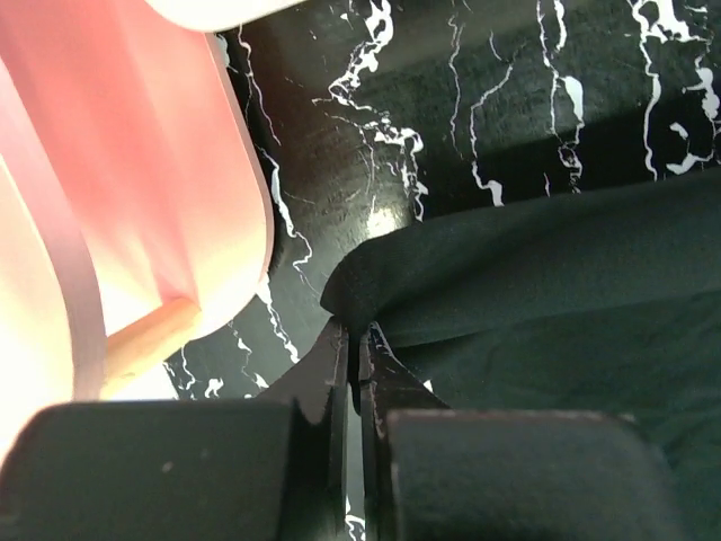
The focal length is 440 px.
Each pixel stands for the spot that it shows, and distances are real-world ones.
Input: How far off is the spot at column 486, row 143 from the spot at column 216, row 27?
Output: 6.6 inches
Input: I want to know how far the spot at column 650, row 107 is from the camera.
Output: 10.1 inches
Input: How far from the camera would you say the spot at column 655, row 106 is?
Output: 10.0 inches
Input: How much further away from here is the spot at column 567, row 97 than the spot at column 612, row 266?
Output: 2.6 inches
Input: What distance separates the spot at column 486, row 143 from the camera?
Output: 10.9 inches
